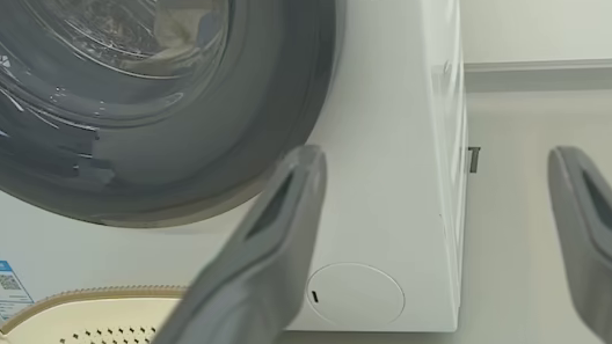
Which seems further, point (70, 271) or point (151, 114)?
point (70, 271)

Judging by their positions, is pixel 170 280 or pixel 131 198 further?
pixel 170 280

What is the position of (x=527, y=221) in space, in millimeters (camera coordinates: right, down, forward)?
(330, 75, 807)

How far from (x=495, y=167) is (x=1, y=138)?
703 millimetres

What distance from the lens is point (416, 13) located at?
43.6 cm

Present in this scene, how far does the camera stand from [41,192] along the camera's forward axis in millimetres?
582

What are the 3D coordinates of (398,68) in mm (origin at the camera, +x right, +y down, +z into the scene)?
(76, -86, 465)

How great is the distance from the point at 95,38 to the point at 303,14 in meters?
0.244

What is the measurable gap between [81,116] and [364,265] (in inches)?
12.31

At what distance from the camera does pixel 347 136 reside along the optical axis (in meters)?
0.513

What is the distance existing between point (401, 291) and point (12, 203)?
0.424m

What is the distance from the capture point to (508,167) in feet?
3.065

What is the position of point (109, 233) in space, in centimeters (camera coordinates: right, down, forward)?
(-20.5, 6.5, 65.1)

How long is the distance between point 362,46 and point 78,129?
0.292 meters

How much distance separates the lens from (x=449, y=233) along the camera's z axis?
1.906ft

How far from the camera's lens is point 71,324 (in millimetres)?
647

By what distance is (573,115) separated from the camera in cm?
103.8

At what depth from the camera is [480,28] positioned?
106.3cm

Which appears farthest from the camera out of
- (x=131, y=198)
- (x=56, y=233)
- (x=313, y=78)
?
(x=56, y=233)

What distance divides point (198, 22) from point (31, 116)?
0.645 ft

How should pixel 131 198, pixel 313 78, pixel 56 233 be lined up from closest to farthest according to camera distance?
pixel 313 78 < pixel 131 198 < pixel 56 233

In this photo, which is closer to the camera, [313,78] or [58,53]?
[313,78]

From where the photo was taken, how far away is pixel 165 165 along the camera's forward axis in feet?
1.763
